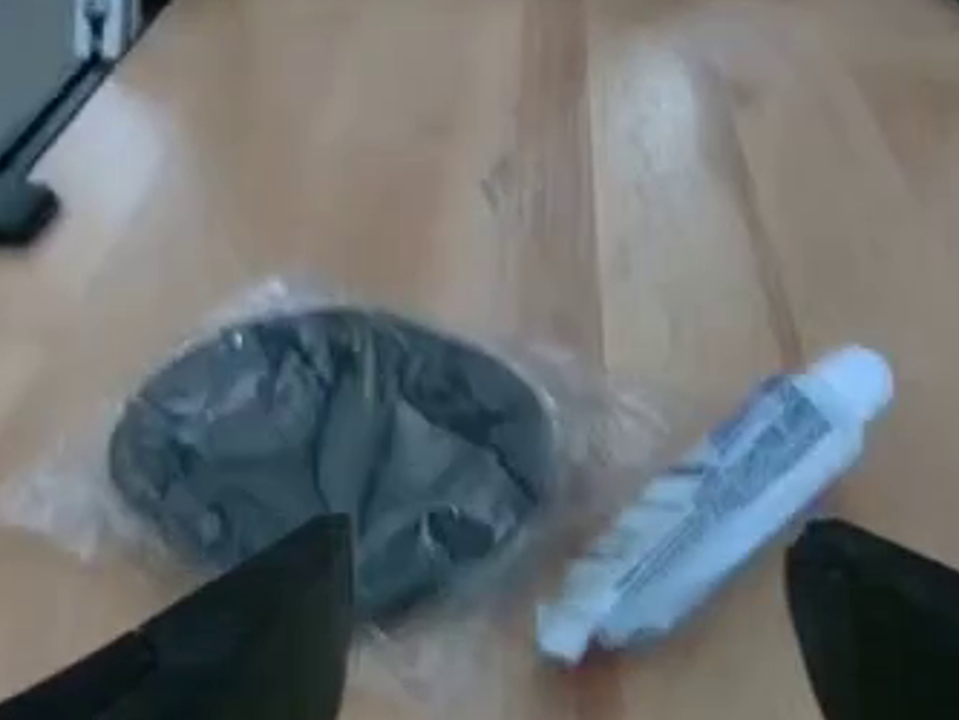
[request] In terms of distance to the camera, which is greater: the plastic-wrapped dark puck located at (335, 410) or the white tube located at (750, 476)?
[reply] Probably the plastic-wrapped dark puck.
[request] Measure the width of the white tube located at (750, 476) from the image. Report lengths in centimeters.
[reply] About 2.1 cm.
